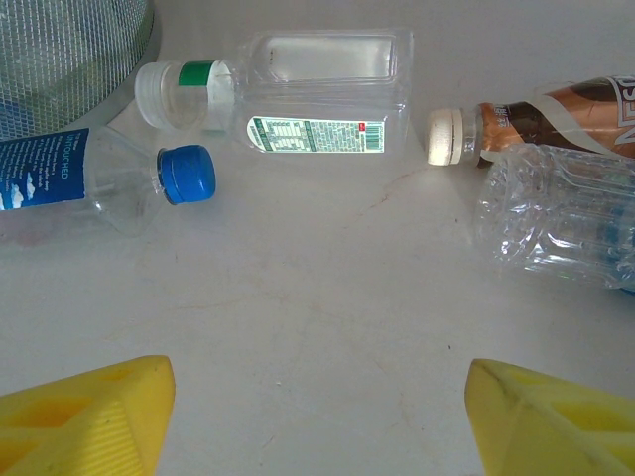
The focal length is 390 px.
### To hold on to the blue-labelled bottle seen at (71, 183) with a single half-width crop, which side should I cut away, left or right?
right

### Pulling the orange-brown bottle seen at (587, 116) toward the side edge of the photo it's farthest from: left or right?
left

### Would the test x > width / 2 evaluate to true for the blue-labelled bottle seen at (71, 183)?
no

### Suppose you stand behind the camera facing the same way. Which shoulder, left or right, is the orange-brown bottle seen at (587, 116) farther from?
left

